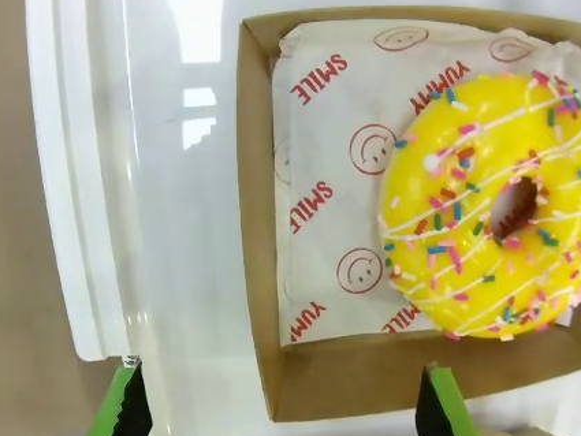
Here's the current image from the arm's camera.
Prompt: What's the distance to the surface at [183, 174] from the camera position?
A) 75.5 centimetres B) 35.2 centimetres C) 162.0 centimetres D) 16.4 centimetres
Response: D

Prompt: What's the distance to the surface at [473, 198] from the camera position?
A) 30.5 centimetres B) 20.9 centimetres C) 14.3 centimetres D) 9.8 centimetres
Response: C

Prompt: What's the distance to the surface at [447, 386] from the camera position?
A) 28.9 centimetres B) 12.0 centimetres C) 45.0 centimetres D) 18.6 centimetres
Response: B

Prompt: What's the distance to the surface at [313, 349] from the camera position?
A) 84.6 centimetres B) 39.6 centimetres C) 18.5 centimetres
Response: C

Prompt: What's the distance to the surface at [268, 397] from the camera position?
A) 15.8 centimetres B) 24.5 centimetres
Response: A

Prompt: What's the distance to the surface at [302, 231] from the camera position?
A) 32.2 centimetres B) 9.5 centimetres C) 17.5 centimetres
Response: C

